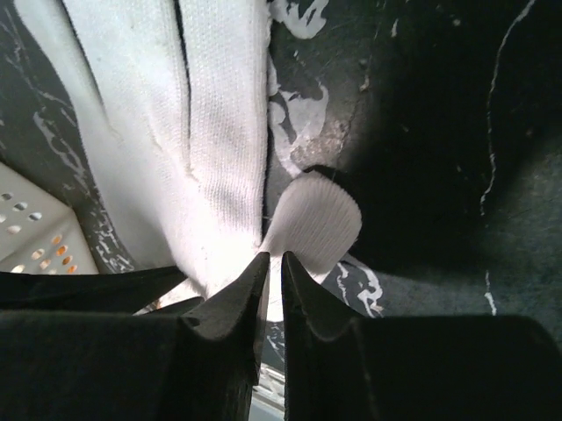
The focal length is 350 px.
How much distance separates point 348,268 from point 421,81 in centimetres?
8.0

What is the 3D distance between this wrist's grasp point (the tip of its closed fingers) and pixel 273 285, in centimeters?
2.1

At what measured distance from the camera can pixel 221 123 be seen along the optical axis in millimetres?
116

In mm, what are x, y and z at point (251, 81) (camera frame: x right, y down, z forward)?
(-9, -40, 103)

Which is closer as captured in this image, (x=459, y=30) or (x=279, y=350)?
(x=459, y=30)

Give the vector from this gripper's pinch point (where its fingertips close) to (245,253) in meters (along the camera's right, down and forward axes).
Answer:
(-0.014, -0.002, 0.011)

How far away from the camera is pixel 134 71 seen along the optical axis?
0.398 ft

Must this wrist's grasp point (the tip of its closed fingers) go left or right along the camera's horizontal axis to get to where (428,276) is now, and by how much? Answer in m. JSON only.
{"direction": "right", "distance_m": 0.055}

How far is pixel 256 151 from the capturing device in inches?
4.70

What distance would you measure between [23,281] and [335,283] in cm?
15.0

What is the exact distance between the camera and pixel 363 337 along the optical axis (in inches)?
1.24

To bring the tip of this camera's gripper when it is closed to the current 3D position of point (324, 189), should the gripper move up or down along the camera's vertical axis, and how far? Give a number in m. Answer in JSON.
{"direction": "up", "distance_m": 0.028}

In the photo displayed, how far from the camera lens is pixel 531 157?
81mm

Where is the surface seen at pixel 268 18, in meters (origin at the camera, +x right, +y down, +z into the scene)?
(-0.004, -0.053, 0.093)

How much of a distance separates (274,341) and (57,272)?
18.4 centimetres

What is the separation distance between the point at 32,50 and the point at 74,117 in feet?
0.109

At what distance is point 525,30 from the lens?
0.068 m

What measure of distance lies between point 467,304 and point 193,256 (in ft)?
0.418

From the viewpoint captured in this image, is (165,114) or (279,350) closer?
(165,114)

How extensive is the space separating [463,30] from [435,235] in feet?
0.196

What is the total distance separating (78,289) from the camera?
6.84 inches

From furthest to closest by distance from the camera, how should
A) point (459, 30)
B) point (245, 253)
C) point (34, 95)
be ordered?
1. point (34, 95)
2. point (245, 253)
3. point (459, 30)

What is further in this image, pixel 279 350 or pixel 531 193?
pixel 279 350

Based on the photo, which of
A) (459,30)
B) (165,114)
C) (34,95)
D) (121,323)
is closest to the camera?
(121,323)

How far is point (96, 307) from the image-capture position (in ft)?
0.606

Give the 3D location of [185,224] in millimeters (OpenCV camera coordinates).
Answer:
(-46, 5, 164)

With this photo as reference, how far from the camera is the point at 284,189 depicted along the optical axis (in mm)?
130
